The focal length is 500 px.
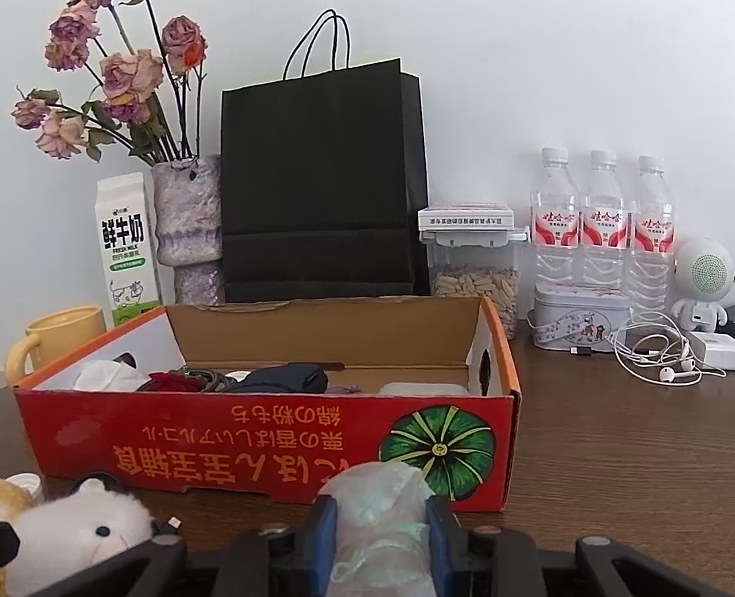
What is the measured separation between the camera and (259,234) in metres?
0.636

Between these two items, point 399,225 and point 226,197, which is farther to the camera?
point 226,197

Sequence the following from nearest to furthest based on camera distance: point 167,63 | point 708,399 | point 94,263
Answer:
1. point 708,399
2. point 167,63
3. point 94,263

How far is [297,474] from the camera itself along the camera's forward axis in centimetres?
26.0

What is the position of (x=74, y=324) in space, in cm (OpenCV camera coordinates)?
(-30.8, 1.5, 46.3)

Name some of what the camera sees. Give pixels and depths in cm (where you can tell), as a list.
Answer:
- white cap (23,479)
- crumpled clear plastic bag (381,555)
- red cardboard box (258,442): 25.8 cm

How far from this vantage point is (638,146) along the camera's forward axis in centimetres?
56.5

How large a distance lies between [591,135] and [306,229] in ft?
1.269

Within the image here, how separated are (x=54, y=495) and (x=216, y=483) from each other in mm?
131

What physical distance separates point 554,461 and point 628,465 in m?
0.052

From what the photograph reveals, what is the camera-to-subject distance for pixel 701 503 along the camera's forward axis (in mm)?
233

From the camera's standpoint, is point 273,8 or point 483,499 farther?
point 273,8

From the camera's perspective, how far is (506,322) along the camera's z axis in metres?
0.550

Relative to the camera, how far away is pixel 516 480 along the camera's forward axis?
28.0cm

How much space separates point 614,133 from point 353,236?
366 millimetres

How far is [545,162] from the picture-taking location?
58.4 centimetres

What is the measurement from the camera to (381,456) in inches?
9.79

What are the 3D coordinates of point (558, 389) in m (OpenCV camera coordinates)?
(0.169, 0.077, 0.414)
